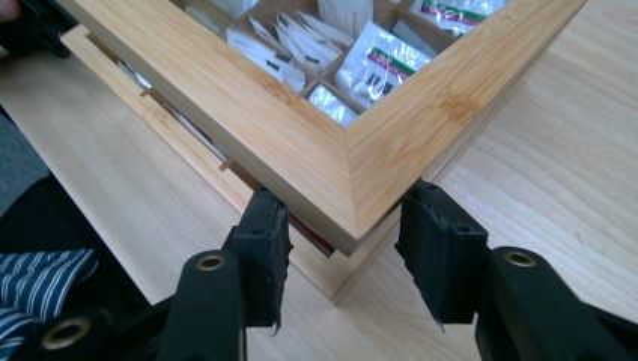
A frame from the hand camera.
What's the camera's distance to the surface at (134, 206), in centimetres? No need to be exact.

23

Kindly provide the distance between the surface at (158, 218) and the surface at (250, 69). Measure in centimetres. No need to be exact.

17

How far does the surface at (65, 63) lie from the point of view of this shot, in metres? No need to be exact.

0.30

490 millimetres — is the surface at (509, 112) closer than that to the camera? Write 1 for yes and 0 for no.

1

